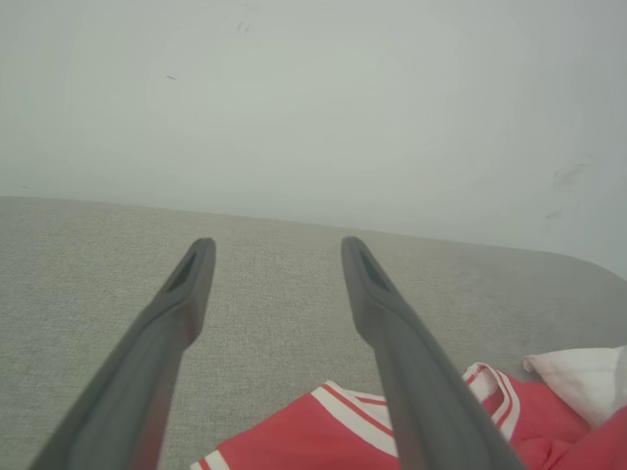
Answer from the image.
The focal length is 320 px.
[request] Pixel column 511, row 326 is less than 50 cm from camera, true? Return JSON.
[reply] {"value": true}
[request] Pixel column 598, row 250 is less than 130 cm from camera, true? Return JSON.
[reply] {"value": true}
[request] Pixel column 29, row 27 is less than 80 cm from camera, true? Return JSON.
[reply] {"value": true}
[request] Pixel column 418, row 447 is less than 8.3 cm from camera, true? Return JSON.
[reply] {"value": true}
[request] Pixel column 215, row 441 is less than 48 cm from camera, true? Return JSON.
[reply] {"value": true}
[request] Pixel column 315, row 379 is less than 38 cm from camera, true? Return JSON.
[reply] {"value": true}
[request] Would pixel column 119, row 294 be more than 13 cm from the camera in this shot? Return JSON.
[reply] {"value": true}
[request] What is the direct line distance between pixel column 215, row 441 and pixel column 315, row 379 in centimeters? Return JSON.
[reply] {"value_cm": 8.1}
